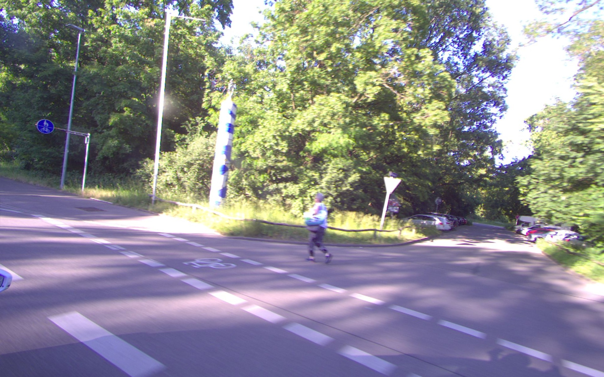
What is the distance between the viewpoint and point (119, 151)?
65.4 feet

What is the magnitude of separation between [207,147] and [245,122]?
2434 mm

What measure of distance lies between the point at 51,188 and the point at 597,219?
84.5 ft

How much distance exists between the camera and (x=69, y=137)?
56.8ft

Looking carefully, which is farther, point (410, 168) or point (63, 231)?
point (410, 168)

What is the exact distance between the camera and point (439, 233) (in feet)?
76.9

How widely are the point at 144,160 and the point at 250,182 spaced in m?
6.33

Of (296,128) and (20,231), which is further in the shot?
(296,128)

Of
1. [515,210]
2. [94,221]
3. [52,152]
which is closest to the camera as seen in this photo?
[94,221]

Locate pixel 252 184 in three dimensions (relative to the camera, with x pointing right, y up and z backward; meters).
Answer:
(-2.50, 0.60, -15.22)

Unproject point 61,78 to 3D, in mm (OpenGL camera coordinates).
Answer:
(-14172, 6705, -18172)

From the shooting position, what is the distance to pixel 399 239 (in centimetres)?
1456

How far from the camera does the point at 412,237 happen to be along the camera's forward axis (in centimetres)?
1679

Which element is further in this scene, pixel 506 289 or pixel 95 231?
pixel 95 231

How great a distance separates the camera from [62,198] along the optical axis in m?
13.8

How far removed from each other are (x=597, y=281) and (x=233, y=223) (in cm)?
1176

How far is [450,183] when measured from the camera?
4733 cm

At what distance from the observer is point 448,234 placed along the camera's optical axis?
27.1 metres

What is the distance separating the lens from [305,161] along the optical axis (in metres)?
16.2

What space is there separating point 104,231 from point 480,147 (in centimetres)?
4659

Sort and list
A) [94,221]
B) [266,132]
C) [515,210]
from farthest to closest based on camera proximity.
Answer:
[515,210] → [266,132] → [94,221]

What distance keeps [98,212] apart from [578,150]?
2174 centimetres

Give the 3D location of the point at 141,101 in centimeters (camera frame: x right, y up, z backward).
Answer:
(-952, 540, -1824)
